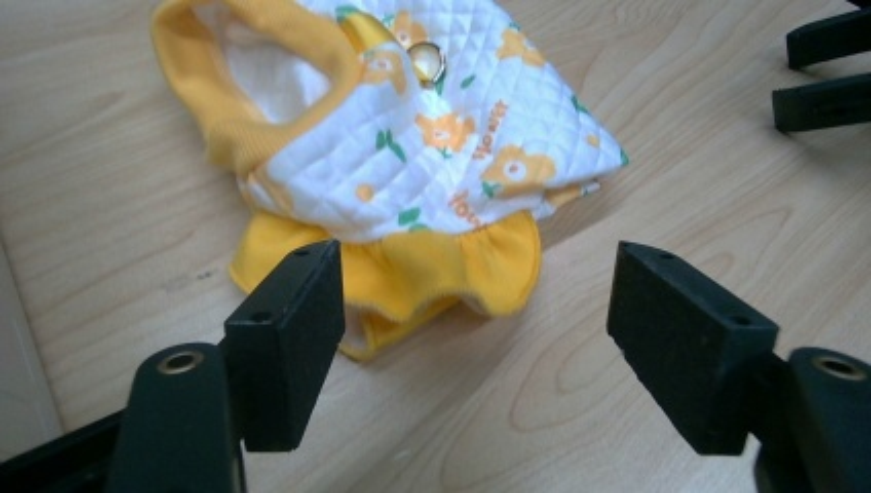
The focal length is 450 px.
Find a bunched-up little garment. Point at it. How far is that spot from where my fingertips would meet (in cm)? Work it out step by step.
Where the fingertips would meet: at (473, 276), depth ≈ 11.4 cm
Bunched-up little garment: at (403, 163), depth ≈ 16.4 cm
Forward = object depth - fingertip depth = 16.4 - 11.4 = 5.0 cm
Right of the fingertips ≈ -2.1 cm
Down from the fingertips ≈ -3.8 cm
Straight-line distance = √(forward² + right² + down²) = √(5.0² + (-2.1)² + (-3.8)²) = 6.6 cm
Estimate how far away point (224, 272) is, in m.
0.17
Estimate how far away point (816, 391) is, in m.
0.06
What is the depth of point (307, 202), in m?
0.15
